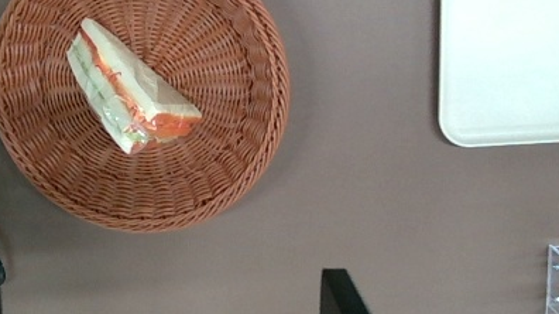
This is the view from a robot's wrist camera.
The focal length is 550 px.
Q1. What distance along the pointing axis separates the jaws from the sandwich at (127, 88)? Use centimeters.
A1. 31.9

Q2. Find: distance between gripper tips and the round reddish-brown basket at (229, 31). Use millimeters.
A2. 409

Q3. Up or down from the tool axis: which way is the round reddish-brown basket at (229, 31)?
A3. up

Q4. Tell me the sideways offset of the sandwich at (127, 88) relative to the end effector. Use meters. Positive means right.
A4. -0.077

